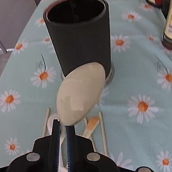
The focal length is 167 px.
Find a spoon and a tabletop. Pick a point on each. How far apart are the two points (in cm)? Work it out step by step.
Spoon: pixel (81, 94), depth ≈ 10.8 cm
Tabletop: pixel (142, 77), depth ≈ 32.6 cm
Gap across the image ≈ 16.0 cm
Depth gap = 32.6 - 10.8 = 21.8 cm
Distance = √(gap across the image² + depth gap²) = √(16.0² + 21.8²) = 27.0 cm
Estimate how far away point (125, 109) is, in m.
0.30
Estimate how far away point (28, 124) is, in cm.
32.8
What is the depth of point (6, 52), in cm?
190.6
